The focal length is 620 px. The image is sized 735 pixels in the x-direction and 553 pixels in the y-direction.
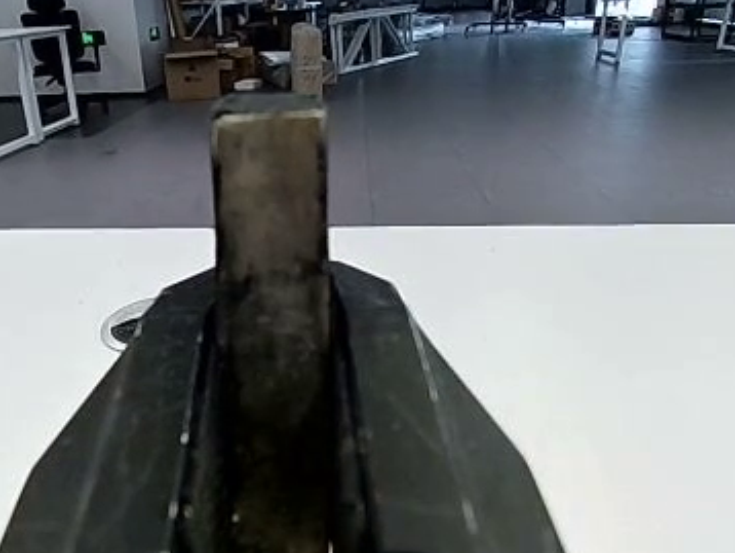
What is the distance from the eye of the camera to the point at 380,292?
0.081m

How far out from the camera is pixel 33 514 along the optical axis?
0.183 feet

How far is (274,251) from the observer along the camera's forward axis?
2.63 inches

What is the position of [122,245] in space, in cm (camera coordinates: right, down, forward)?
(-13.4, -1.7, 32.7)

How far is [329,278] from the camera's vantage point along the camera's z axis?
0.226ft

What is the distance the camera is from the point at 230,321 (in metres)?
0.068

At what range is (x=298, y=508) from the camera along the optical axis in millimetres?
76

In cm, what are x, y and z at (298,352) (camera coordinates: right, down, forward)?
(-0.8, 0.8, 7.0)

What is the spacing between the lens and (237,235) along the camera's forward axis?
6.6 centimetres

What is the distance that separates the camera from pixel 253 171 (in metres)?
0.064

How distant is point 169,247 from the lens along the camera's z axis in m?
0.324

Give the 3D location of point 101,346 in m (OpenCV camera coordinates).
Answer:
(-0.111, 0.029, 0.251)
